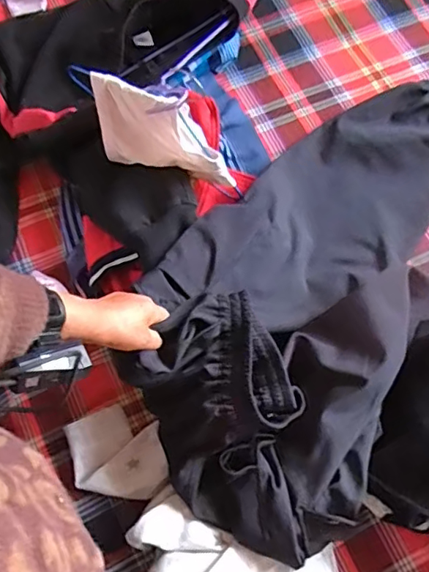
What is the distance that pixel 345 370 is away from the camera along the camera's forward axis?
0.666 metres

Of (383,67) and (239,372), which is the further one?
(383,67)

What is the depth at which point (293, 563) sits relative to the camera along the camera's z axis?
0.602m

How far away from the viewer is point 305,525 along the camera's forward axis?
0.608 meters

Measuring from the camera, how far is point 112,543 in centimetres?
65.6

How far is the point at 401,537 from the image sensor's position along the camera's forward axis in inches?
27.03

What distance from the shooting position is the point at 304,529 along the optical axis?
0.606m

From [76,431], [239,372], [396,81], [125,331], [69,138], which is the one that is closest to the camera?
[125,331]

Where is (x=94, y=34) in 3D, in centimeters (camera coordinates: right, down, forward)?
(-18.0, -37.8, 80.6)

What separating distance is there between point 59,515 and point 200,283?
334mm

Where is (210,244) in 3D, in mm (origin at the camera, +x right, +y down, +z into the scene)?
(-6, -53, 702)

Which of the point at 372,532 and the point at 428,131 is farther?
the point at 428,131

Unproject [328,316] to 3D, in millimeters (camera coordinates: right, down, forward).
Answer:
(151, 40, 731)

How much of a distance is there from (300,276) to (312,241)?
6.1 cm

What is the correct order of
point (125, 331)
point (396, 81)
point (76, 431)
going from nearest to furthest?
point (125, 331) < point (76, 431) < point (396, 81)

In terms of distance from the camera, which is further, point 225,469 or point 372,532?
point 372,532

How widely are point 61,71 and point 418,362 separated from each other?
655 mm

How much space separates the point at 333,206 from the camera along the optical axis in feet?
2.655

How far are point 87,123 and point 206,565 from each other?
1.975 ft

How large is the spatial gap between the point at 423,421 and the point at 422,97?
502mm

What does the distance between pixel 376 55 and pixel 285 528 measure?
0.742m

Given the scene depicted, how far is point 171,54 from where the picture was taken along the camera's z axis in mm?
816

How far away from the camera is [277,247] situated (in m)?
0.745
